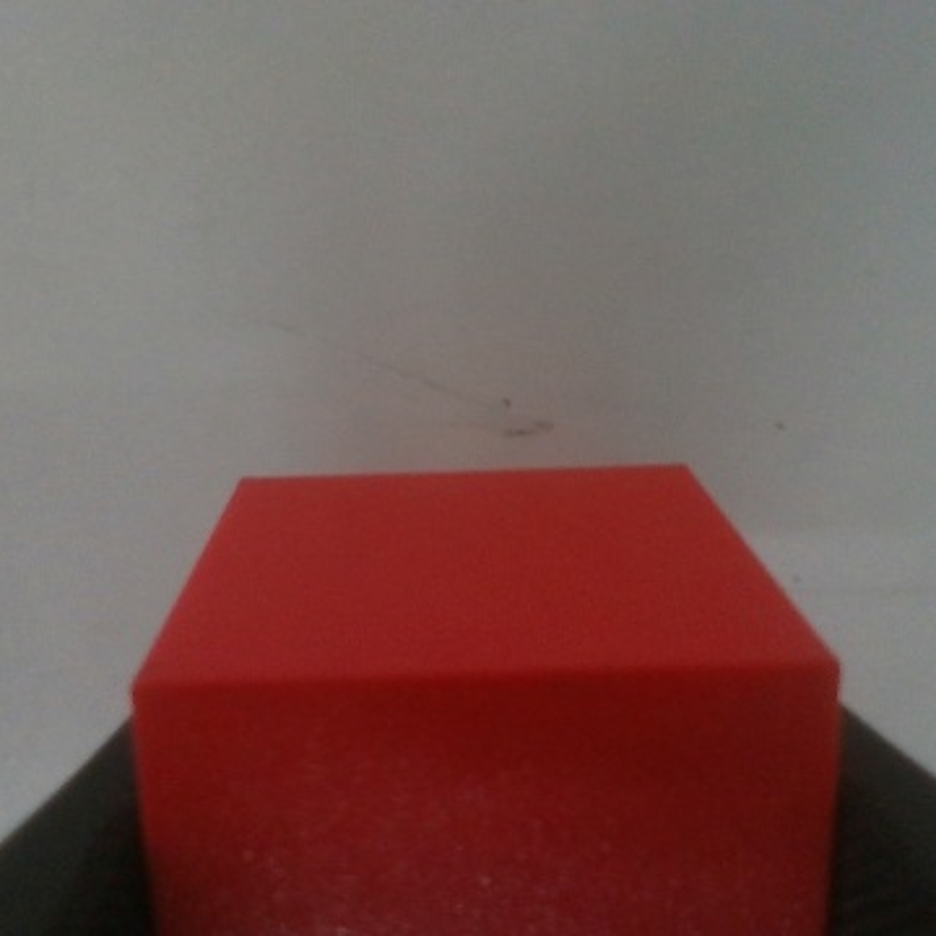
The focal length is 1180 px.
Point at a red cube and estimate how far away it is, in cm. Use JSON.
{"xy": [487, 716], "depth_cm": 8.6}
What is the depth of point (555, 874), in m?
0.088
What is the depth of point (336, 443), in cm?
15.5
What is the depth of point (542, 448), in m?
0.158
